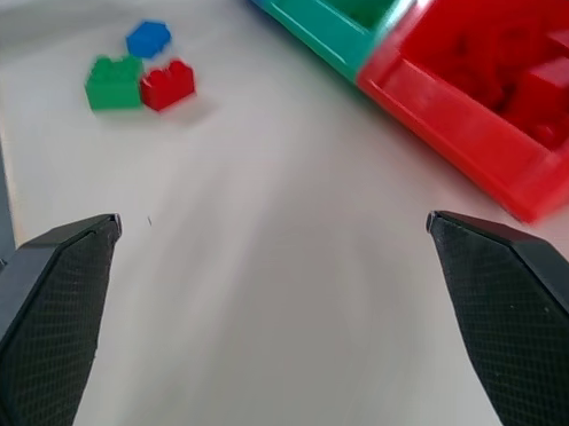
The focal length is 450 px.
| closest between pixel (68, 226) and pixel (290, 0) | pixel (68, 226) |
| pixel (173, 309) depth from viewpoint (inches) | 7 |
| measured distance pixel (68, 226) to pixel (522, 152) (inches) | 7 |
